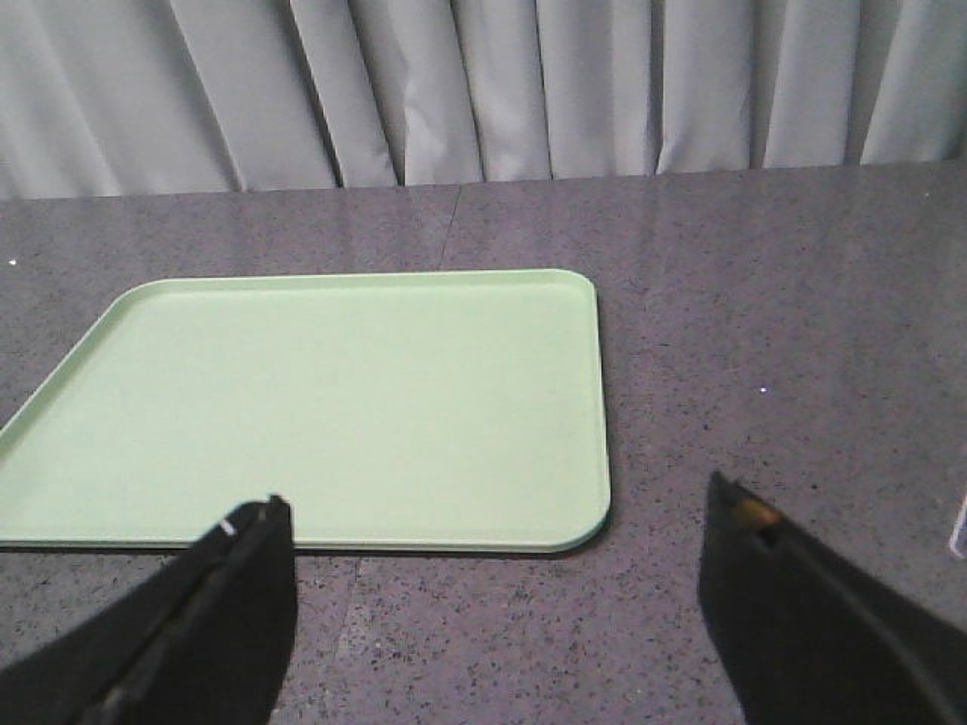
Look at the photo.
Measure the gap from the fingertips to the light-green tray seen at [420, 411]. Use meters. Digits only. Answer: 0.351
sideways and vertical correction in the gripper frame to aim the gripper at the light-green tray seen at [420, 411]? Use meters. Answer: left by 0.042; down by 0.131
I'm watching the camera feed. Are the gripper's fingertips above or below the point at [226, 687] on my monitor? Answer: above
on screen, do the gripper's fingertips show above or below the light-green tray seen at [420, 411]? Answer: below
